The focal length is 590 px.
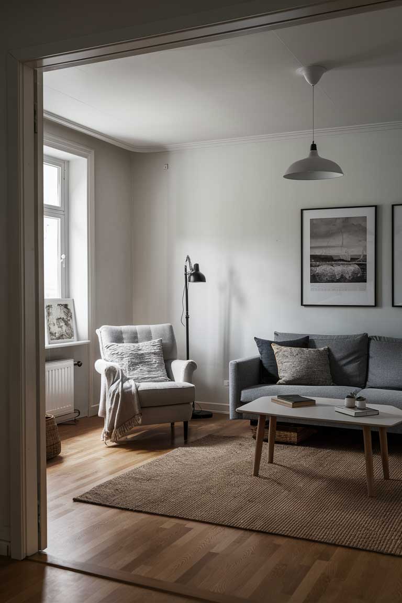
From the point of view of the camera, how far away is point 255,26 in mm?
2268

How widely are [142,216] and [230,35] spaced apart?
13.9 ft

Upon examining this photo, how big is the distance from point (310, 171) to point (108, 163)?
9.14ft

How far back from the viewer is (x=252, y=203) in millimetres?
5980

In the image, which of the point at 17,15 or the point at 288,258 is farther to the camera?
the point at 288,258

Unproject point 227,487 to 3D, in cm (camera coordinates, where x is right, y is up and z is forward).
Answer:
(17, -114, 365)

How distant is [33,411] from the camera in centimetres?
272

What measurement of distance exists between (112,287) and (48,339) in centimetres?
103

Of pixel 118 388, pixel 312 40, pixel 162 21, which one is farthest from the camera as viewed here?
pixel 118 388

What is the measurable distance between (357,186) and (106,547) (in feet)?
13.3

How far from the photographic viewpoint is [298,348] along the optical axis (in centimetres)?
520

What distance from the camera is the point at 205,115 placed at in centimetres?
521

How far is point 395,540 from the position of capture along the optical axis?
286 centimetres

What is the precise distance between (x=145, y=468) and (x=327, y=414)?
1.30m

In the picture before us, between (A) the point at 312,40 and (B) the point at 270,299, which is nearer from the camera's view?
(A) the point at 312,40

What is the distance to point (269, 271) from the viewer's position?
5.92m

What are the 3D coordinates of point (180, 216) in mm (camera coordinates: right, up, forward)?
(-215, 902, 6320)

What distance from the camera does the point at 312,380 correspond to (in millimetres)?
5035

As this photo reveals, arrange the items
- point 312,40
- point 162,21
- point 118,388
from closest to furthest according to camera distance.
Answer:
point 162,21 < point 312,40 < point 118,388

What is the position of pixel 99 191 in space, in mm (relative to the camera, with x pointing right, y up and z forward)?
(-1025, 1115, 5992)

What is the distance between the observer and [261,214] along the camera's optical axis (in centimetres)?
595

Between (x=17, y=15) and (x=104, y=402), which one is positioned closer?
(x=17, y=15)

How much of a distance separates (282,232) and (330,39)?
2440mm
